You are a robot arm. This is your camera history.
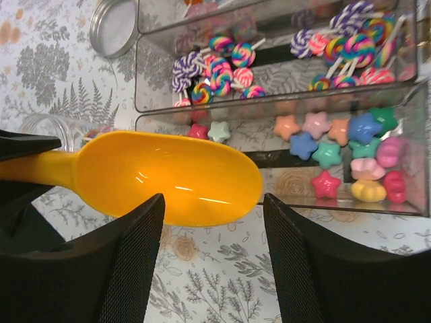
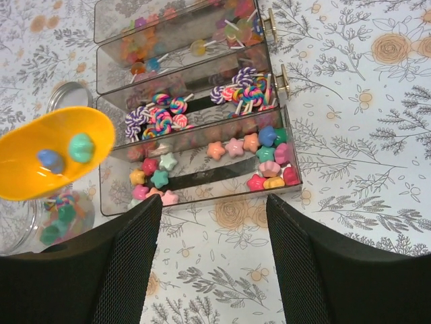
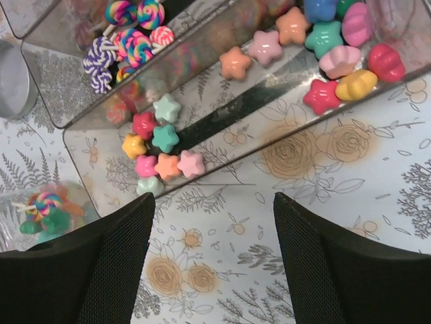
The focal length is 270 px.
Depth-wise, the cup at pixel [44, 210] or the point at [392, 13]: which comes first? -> The point at [392, 13]
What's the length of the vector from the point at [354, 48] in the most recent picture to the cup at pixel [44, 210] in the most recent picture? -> Roughly 0.284 m
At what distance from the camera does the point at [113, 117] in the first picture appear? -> Roughly 0.357 m
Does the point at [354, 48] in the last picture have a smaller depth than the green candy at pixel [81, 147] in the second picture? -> Yes
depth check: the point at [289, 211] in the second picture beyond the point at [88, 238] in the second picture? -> Yes
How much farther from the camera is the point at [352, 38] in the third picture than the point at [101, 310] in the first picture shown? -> 0.088 m
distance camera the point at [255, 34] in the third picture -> Roughly 0.185 m
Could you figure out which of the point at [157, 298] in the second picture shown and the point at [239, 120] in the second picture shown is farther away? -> The point at [157, 298] in the second picture shown
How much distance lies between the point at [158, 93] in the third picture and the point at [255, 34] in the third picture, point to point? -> Roughly 0.087 m
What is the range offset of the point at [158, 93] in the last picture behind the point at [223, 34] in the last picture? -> Roughly 0.039 m
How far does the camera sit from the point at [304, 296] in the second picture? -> Roughly 0.085 m
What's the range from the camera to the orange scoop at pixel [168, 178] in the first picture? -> Roughly 0.183 m
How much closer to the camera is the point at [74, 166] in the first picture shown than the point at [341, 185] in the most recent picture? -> 0.025 m
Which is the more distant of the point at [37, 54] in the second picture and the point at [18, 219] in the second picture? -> The point at [37, 54] in the second picture
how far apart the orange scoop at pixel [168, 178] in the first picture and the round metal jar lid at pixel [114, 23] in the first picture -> Roughly 0.294 m
